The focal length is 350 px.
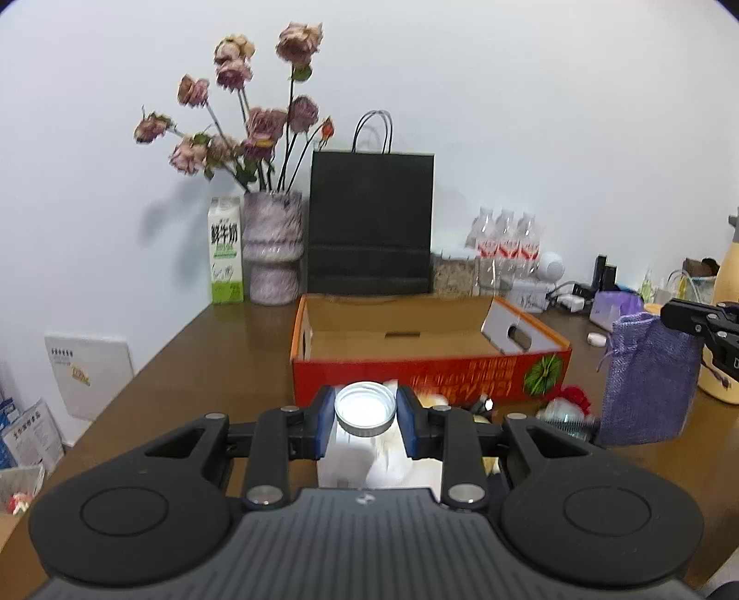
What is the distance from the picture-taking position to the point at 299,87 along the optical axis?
690mm

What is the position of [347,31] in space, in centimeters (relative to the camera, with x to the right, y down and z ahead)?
(-4.7, -68.6, 64.7)

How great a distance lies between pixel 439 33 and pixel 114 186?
95.6 cm

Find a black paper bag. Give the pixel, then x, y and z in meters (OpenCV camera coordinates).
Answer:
(371,221), at (0.009, -0.180, 0.694)

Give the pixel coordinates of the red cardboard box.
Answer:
(430, 369)

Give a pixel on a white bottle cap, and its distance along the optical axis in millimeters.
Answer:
(366, 410), 144 millimeters

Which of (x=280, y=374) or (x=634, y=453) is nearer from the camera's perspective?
(x=634, y=453)

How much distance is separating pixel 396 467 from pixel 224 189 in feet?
2.512

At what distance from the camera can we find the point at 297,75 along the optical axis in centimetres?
47.6

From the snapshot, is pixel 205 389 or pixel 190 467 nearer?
pixel 190 467

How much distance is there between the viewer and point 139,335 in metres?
0.852

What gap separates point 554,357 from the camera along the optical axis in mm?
364

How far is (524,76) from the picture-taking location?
694mm

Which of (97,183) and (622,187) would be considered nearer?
(97,183)

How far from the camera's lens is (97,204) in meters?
0.729

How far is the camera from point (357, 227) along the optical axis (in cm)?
69.7

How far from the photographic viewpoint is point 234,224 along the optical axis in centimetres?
69.5

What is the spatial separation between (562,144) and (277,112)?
737mm

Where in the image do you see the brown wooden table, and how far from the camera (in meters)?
(218, 364), 0.461 meters

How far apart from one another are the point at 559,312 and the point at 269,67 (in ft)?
3.048

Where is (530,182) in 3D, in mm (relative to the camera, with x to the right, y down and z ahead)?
(428, -330, 787)

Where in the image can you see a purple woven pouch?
(647, 379)
